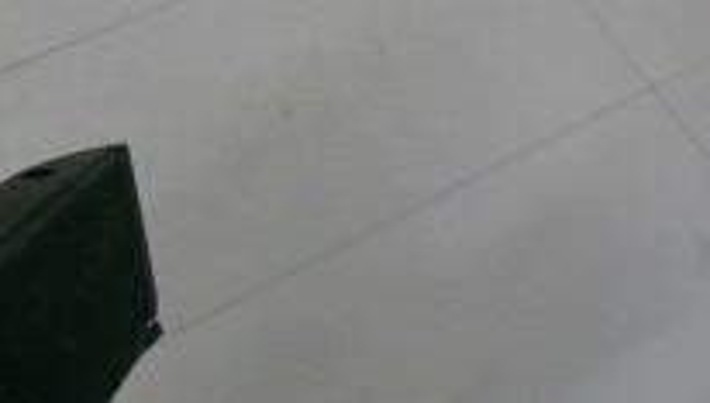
How far back from the lens is point (153, 105)? (Unit: millimetres) Tell me briefly.
The camera sees point (153, 105) at a depth of 209 mm.
Depth ordering question: point (439, 80) in front of point (149, 401) relative to the camera? Yes or no?
No.
Is point (360, 18) at less than 95 mm from the camera? Yes or no?
No.
What's the depth to point (487, 160)? (Unit: millimetres) Tell me briefly.
The z-distance from the camera to point (487, 160) is 196 mm.
What depth does the camera see point (60, 53) at? (Unit: millimetres) Tell me briefly.
The depth of point (60, 53) is 219 mm.
Would point (201, 356) be more than 90 mm from the camera in this shot? Yes or no?
Yes.
What's the 3D distance point (439, 80) to point (360, 18)? (Unit: millimetres) Tell me briefly.
Measured in 3D, the distance from point (439, 80) to point (360, 18) is 31 mm.
